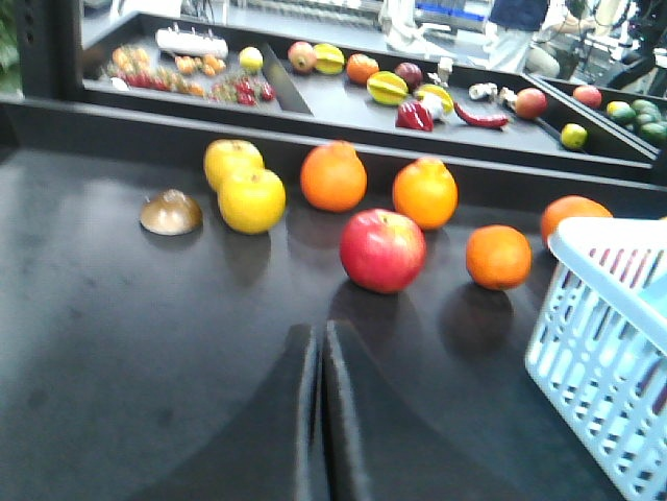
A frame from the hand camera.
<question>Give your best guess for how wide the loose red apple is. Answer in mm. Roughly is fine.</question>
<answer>96</answer>
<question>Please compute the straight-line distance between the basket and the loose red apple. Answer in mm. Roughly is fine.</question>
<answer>208</answer>
